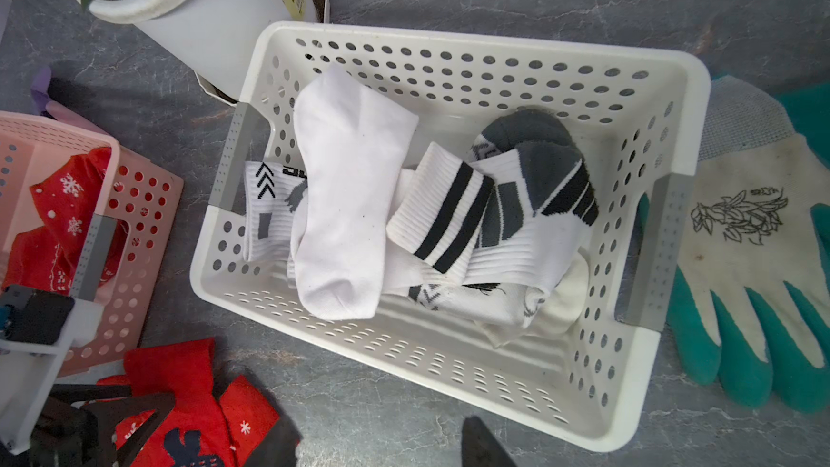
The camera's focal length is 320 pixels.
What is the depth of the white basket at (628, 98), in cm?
20.2
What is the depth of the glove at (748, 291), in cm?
19.6
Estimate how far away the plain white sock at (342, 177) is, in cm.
21.9
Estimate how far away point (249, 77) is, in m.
0.249
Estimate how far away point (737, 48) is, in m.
0.240
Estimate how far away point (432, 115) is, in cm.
28.8
